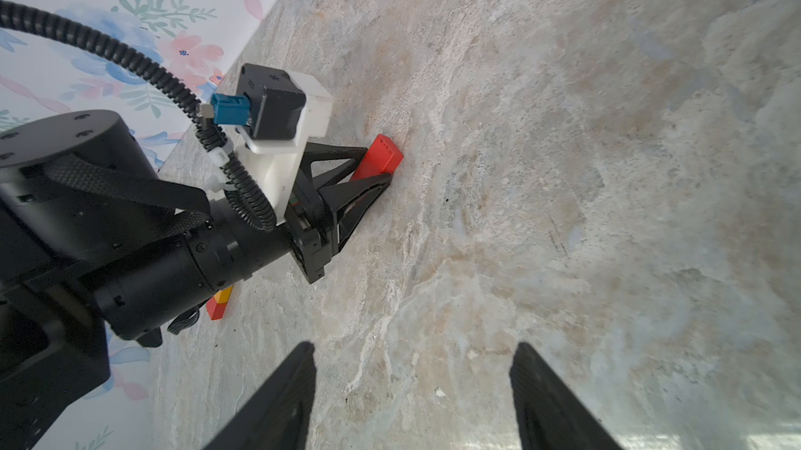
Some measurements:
Is the gripper going to be short of the red block seen at x=382, y=158 even after moving 10 cm in the direction it points? True or false? true
Relative to my gripper, is the red block seen at x=382, y=158 on the left or the right? That's left.
